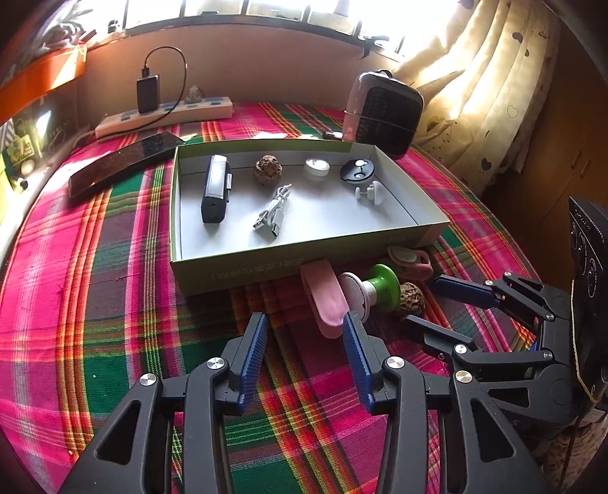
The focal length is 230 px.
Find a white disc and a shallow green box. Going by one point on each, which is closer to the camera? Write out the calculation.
White disc: pixel (316, 167), depth ~ 22.7 cm
Shallow green box: pixel (243, 268), depth ~ 13.2 cm
Comparison: 13.2 < 22.7
Answer: shallow green box
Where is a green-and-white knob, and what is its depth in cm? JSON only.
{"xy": [374, 291], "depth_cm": 13.9}
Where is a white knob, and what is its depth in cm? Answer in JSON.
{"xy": [371, 192], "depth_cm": 23.1}
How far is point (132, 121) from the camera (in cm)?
25.4
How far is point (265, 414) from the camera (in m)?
0.104
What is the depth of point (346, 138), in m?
0.311
